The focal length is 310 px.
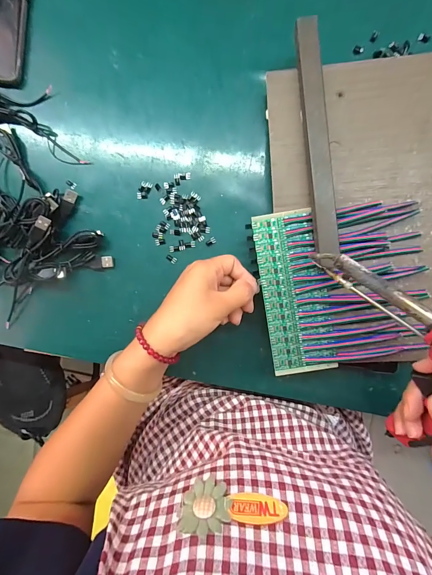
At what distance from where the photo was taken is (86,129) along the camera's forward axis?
0.35 metres

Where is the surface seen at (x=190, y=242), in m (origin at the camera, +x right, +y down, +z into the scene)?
(-0.030, -0.052, 0.353)

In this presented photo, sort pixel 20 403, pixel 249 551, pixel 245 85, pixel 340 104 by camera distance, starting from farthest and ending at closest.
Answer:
pixel 20 403 → pixel 245 85 → pixel 340 104 → pixel 249 551

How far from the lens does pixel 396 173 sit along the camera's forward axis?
0.30 m

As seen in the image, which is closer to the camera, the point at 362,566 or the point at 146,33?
the point at 362,566

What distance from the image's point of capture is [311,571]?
7.36 inches

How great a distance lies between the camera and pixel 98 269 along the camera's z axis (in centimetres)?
35.7

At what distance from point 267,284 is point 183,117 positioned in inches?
8.41

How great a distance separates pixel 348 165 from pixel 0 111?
1.284 feet

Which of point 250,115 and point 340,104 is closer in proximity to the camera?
point 340,104

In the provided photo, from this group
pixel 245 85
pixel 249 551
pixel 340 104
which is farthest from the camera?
pixel 245 85

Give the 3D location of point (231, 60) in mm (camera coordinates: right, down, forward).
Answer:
(17, -252, 338)

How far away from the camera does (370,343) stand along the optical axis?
0.31 m

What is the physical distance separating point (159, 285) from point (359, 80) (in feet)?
0.96

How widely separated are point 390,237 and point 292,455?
0.742 feet

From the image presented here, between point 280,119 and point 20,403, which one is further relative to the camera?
point 20,403

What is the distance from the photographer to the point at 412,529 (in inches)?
8.98

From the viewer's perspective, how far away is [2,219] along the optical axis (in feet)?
1.15

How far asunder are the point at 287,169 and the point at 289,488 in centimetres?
28.2

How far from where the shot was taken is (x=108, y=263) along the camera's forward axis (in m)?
0.35

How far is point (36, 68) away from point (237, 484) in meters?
0.48

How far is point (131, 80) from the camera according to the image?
34.8cm

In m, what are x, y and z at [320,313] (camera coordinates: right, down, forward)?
(0.107, 0.027, 0.314)
